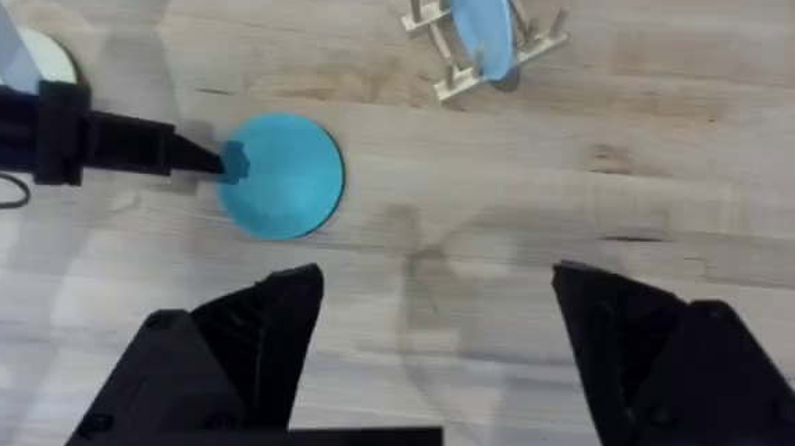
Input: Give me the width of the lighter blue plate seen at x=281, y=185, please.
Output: 11.0 centimeters
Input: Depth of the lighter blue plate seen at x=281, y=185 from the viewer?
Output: 46.3 centimeters
